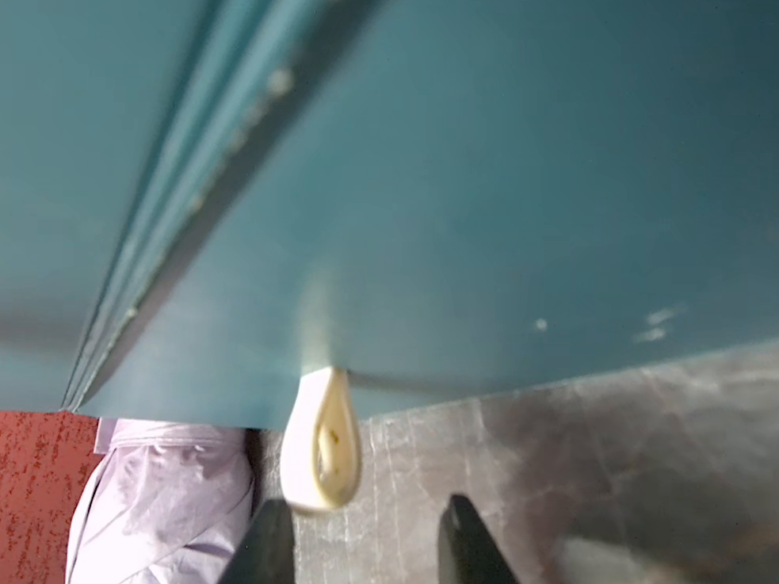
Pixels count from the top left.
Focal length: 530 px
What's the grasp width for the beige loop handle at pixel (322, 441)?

approximately 1.5 cm

